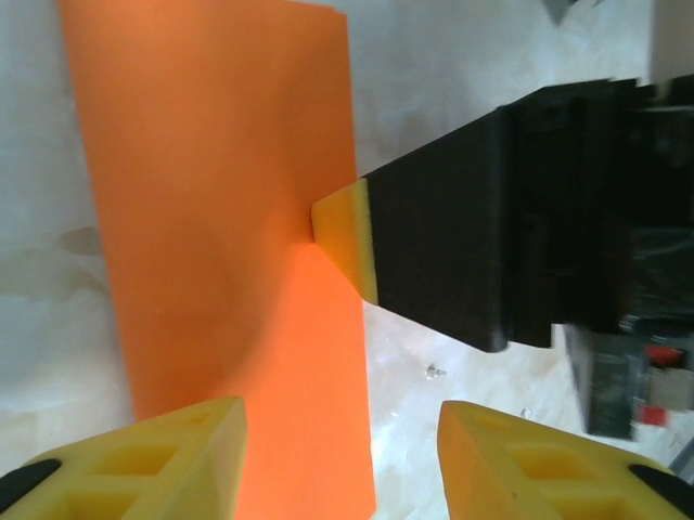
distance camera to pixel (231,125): 13 centimeters
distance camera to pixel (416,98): 17 centimeters
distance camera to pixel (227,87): 13 centimeters
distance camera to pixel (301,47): 14 centimeters
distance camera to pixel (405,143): 17 centimeters
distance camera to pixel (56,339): 11 centimeters
